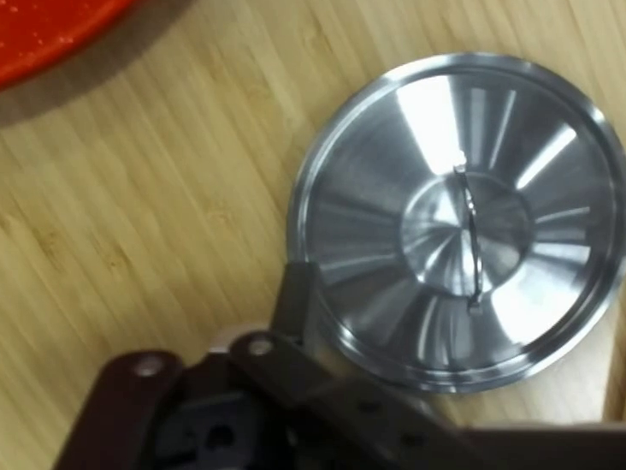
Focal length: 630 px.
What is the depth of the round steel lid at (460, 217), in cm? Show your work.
Actual size ≈ 12.1 cm
Edges: (460, 53), (460, 391)
Size in pixels = 391 − 53 = 338 px
Distance from the camera = focal length × actual size ÷ size in pixels = 630 × 12.1 ÷ 338 = 22.6 cm
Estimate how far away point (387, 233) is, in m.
0.218
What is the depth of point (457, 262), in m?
0.222
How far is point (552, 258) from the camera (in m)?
0.224
